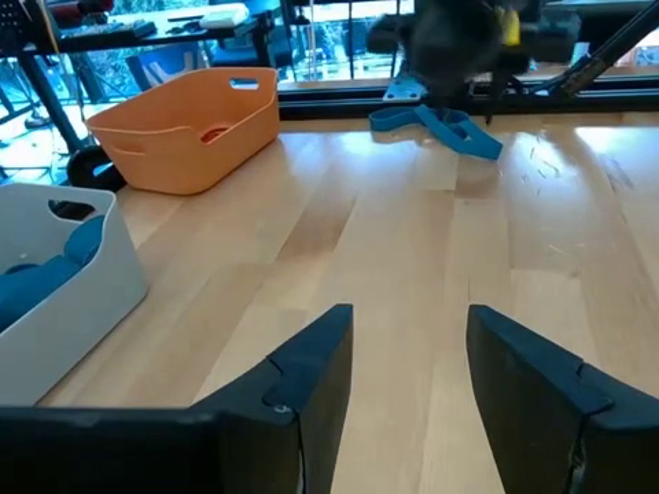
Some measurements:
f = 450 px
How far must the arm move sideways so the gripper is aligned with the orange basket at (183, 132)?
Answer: 18.9 cm to the left.
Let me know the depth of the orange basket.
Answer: ~42.4 cm.
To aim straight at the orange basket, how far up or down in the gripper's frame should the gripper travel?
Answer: 1.8 cm up.
